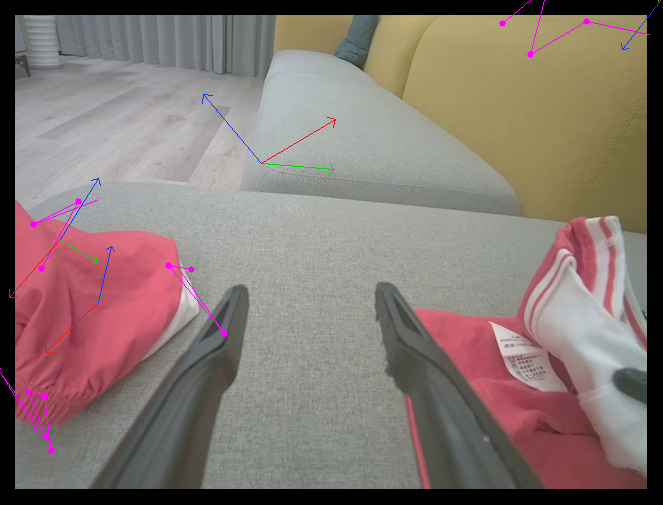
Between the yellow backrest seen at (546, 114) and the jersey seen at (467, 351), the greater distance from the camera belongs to the yellow backrest.
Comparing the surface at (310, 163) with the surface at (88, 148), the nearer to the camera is the surface at (310, 163).
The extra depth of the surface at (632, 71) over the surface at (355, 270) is 25 cm.
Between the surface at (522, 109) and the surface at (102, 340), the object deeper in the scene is the surface at (522, 109).
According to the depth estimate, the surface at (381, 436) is 17 cm from the camera.
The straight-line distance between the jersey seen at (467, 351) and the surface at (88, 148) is 163 cm.
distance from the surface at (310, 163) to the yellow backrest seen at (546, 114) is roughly 51 cm
